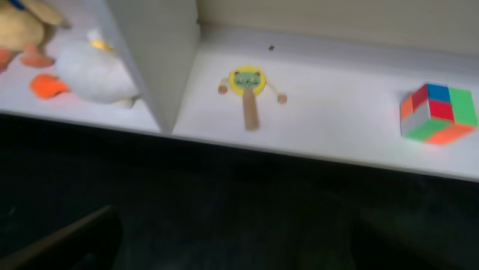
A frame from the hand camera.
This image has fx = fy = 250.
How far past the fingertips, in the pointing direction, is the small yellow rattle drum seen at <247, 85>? ~10.3in.
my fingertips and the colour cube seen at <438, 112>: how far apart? ~11.5in.
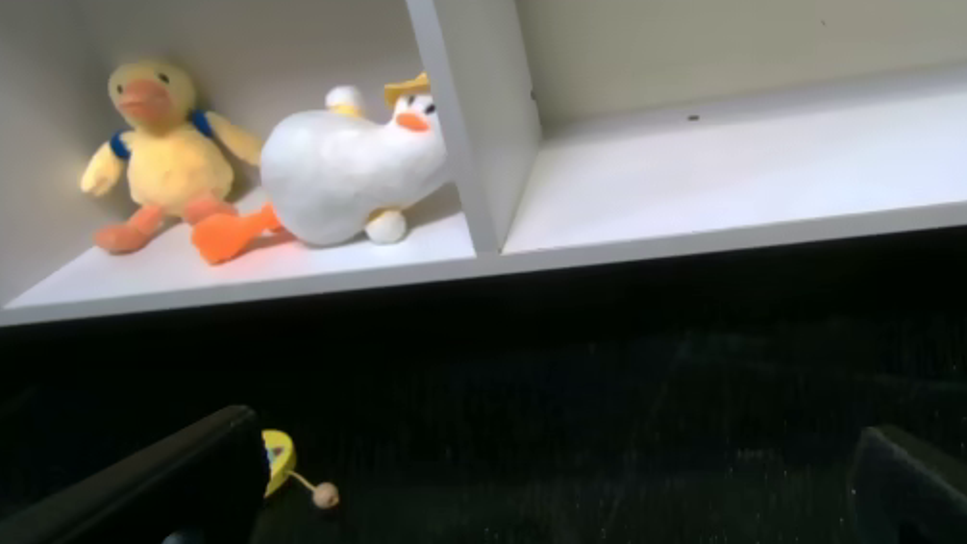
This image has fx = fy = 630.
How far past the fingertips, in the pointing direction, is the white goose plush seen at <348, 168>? ~9.3in.
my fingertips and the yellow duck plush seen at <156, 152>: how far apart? ~17.0in.
